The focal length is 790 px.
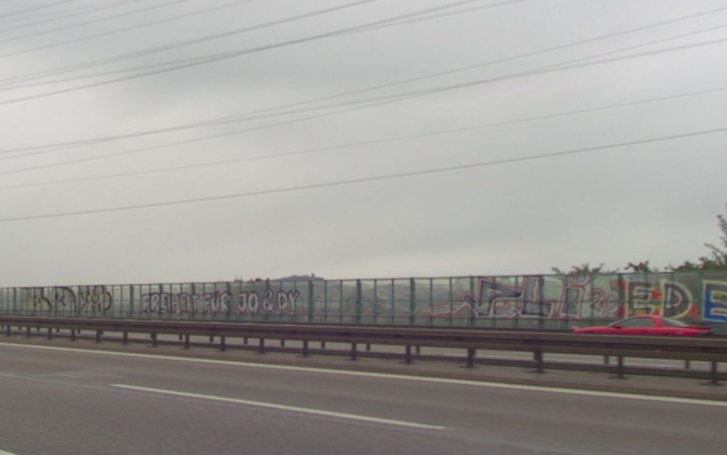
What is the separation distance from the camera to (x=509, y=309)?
35675mm

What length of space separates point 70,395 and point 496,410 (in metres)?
5.95

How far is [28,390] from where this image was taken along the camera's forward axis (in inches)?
455

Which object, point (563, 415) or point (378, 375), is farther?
point (378, 375)

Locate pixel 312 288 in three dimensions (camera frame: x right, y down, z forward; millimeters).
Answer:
(-2892, 3331, 43651)

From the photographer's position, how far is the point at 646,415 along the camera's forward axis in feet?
29.8

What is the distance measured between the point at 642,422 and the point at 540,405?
1.50 m

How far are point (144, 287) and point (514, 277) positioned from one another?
92.3 ft

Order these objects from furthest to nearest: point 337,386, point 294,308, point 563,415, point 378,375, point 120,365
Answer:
point 294,308 → point 120,365 → point 378,375 → point 337,386 → point 563,415

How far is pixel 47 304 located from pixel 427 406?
57702 millimetres

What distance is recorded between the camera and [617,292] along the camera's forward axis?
32.8m

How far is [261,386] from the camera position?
1181 cm

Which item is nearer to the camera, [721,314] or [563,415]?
[563,415]

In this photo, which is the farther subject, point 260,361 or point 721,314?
point 721,314

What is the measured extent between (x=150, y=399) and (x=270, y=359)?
5.72 m

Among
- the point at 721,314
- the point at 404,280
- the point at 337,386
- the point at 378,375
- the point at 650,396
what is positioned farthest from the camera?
the point at 404,280

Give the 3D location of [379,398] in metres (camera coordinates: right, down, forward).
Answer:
(0.21, 2.25, 10.59)

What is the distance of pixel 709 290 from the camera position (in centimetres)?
3074

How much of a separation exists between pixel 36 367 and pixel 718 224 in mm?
30508

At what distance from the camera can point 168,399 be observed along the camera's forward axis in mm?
10489

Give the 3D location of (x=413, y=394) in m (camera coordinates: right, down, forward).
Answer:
(0.69, 2.27, 10.95)

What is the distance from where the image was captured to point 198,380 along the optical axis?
1287 centimetres

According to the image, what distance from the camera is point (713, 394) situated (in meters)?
10.6
